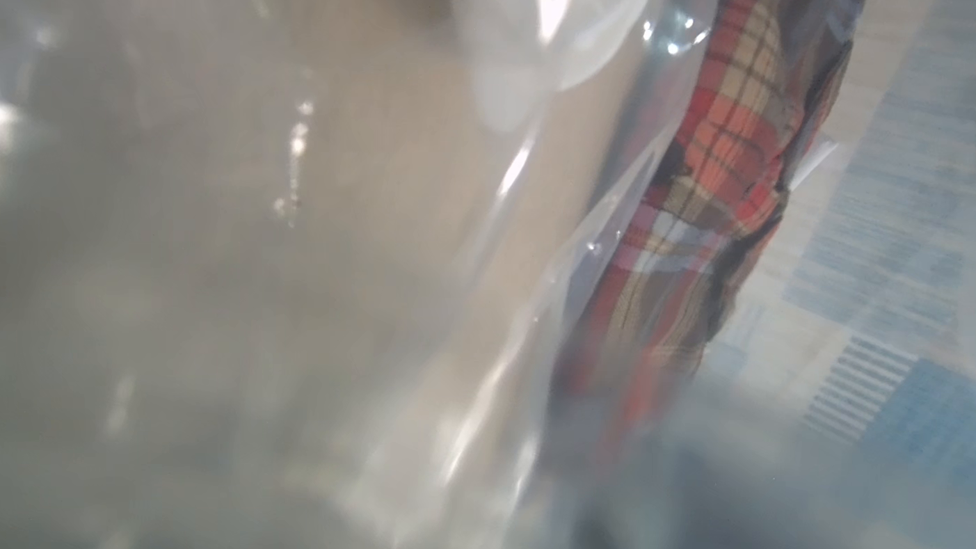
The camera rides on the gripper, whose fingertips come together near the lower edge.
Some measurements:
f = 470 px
On which side, left or right, of the fingers is the plaid shirt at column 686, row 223?
A) left
B) right
B
how much further forward from the gripper tips to the plaid shirt
A) 22.9cm
B) 11.8cm
B
